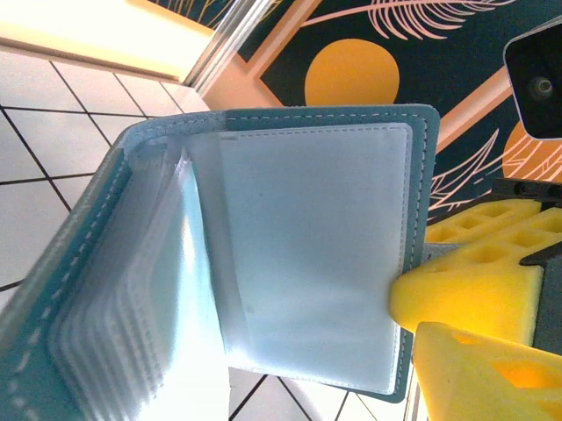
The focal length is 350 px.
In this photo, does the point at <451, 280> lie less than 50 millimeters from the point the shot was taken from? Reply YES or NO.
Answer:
NO
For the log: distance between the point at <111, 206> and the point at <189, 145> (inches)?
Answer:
1.1 inches
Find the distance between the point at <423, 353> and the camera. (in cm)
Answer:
8.9 centimeters
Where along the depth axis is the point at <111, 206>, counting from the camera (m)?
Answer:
0.084 meters
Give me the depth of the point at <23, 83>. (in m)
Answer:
0.410 meters
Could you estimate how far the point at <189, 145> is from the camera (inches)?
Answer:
3.8 inches
